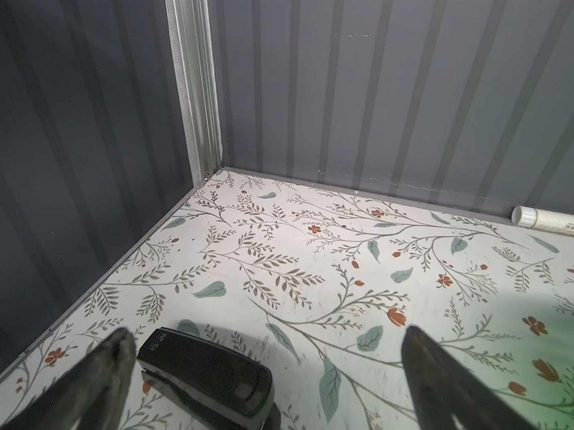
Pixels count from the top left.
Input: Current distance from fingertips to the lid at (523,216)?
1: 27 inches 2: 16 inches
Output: 2
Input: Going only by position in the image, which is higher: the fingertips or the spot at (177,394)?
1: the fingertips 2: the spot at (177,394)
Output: 1
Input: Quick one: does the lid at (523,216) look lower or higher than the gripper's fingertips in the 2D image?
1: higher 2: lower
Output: 1
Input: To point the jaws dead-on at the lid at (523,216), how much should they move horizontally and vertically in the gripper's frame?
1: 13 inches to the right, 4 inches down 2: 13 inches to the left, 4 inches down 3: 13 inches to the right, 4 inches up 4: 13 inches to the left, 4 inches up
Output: 1
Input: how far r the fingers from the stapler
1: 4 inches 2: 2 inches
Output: 1
